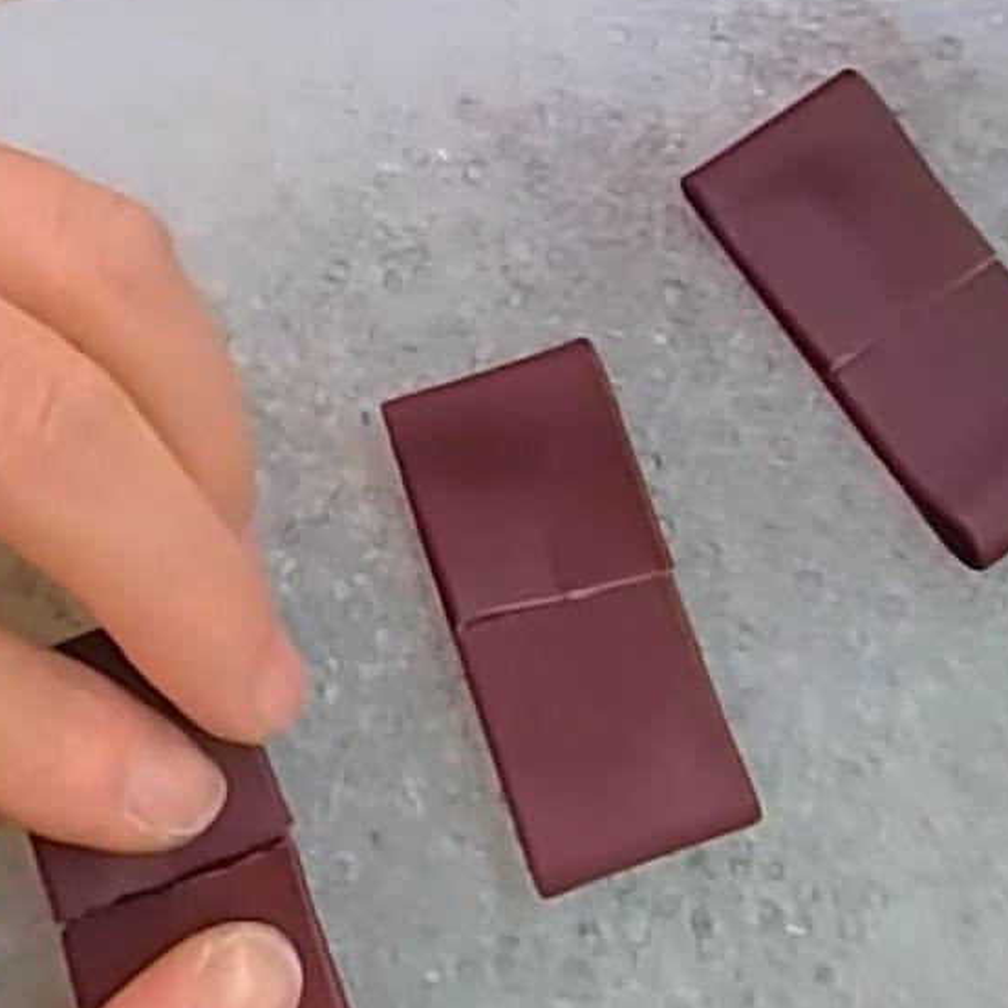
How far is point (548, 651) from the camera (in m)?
0.155
